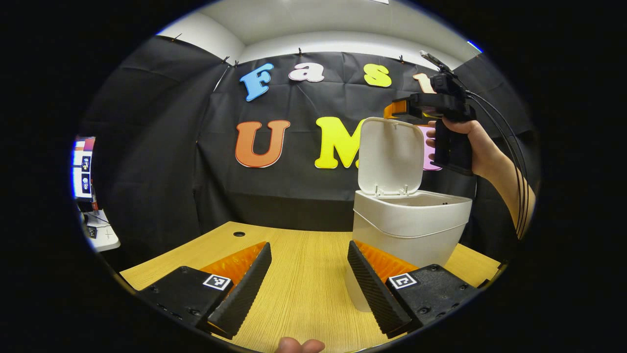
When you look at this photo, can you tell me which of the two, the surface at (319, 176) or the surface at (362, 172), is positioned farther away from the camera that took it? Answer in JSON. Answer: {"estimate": "surface at (319, 176)"}
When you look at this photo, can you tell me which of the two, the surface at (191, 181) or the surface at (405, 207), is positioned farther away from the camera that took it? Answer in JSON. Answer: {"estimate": "surface at (191, 181)"}
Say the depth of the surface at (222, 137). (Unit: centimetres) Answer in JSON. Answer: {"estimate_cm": 70.3}
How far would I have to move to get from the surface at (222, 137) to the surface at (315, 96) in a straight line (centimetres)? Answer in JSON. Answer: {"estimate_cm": 55.2}
